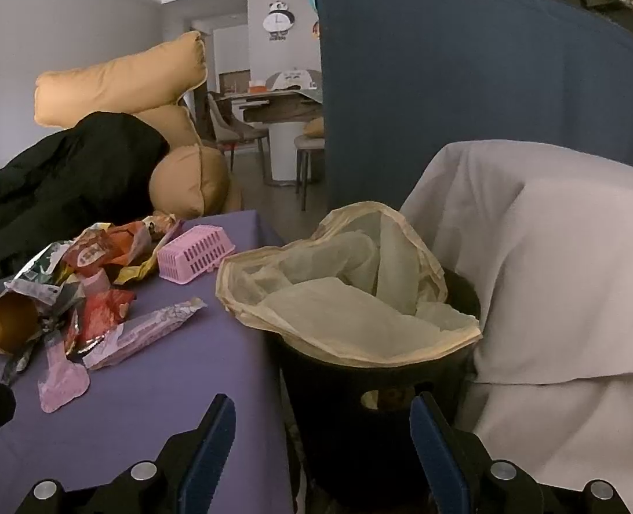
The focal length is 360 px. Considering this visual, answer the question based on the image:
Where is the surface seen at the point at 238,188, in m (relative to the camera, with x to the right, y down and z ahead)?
(-0.167, -0.150, 0.756)

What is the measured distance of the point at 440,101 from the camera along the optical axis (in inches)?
17.43

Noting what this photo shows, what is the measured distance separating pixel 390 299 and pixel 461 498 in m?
0.336

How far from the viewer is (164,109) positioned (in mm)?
1043

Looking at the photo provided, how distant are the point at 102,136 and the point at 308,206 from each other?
69.41 inches

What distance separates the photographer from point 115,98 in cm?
97.2

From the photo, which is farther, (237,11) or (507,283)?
(237,11)

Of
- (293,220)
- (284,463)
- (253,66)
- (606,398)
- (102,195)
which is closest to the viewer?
(284,463)

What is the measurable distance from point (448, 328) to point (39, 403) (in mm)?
328

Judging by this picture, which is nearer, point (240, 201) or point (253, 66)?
point (240, 201)

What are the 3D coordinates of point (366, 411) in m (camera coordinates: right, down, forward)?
(0.043, 0.129, 0.281)

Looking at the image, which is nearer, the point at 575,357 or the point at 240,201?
the point at 575,357

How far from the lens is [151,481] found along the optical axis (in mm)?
62

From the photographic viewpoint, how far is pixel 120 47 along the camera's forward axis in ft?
9.446

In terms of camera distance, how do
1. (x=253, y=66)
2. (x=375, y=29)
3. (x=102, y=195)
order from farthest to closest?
(x=253, y=66)
(x=102, y=195)
(x=375, y=29)

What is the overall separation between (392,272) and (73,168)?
0.784 metres

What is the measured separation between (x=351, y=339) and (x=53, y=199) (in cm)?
72.3

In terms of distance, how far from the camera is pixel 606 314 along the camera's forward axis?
0.797ft

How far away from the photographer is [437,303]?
1.094 ft

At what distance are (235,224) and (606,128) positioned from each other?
612 mm

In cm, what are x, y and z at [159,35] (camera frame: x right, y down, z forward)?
(-200.1, -297.4, 369.7)

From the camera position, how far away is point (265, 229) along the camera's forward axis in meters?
0.575

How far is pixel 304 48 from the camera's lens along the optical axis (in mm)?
3830
